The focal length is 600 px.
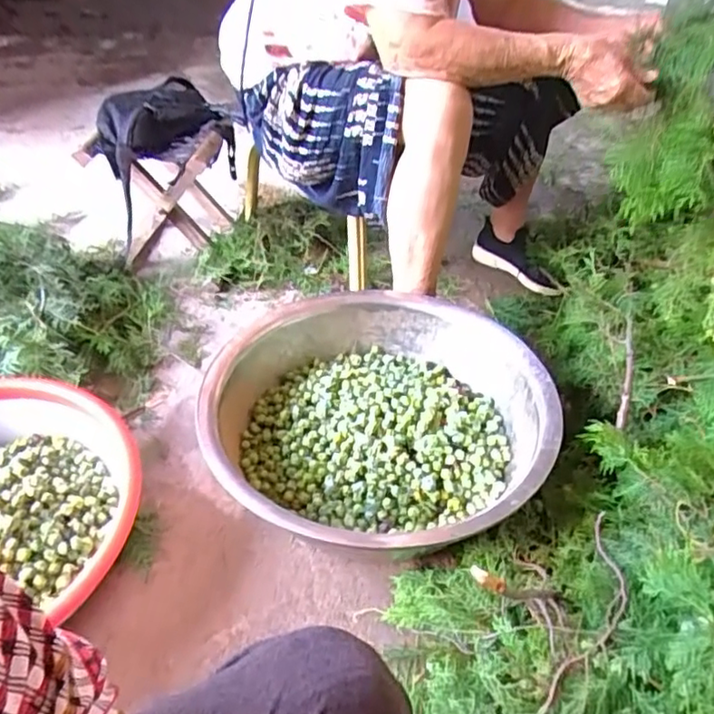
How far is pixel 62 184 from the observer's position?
4.804 ft

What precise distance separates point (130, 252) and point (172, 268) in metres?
0.083

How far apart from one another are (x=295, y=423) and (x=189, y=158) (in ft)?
1.663

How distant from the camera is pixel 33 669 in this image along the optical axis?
0.254 m

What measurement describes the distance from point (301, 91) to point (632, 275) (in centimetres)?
60.1

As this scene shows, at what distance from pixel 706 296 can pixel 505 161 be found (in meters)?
0.459

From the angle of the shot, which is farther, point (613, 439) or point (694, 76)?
point (694, 76)

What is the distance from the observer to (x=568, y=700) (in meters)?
0.590

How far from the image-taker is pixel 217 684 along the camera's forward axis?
33.2 centimetres

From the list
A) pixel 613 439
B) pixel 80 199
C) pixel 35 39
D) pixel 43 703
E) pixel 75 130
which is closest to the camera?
pixel 43 703

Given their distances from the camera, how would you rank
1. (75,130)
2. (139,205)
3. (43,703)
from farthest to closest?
(75,130) → (139,205) → (43,703)

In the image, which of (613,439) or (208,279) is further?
(208,279)

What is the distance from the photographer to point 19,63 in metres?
2.172

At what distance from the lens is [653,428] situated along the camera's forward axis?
85.3 cm

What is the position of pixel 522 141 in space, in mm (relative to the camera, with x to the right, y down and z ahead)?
(290, -377, 1055)

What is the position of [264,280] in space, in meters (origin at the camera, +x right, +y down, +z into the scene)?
(-0.184, -0.151, 1.189)

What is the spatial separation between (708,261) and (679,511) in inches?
15.82

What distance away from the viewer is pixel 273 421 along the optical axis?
855 mm

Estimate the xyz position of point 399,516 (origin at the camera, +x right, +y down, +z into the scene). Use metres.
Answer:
(0.054, 0.204, 0.766)

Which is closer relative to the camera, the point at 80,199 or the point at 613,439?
the point at 613,439

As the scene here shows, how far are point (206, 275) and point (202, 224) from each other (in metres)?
0.157

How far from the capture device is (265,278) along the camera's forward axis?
118.8 centimetres

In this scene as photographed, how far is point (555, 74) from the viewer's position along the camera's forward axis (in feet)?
2.734
